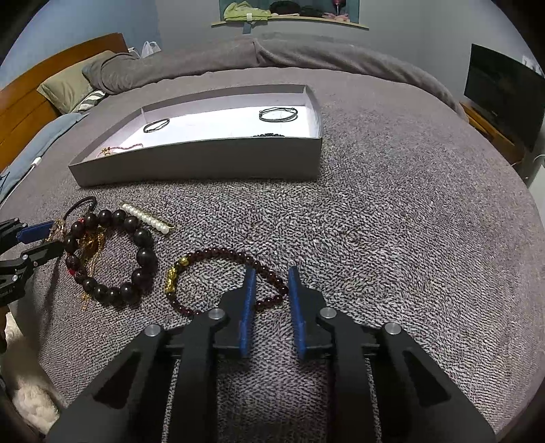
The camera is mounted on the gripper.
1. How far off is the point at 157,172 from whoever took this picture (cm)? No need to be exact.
I'd estimate 16 centimeters.
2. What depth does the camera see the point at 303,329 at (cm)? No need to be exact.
I'd estimate 7 centimeters.
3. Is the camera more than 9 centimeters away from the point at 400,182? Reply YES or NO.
YES
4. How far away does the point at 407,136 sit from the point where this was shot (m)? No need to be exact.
Approximately 0.21 meters.
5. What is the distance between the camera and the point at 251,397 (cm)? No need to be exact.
That's 8 centimeters.
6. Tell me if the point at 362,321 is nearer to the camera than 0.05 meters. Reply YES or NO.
NO
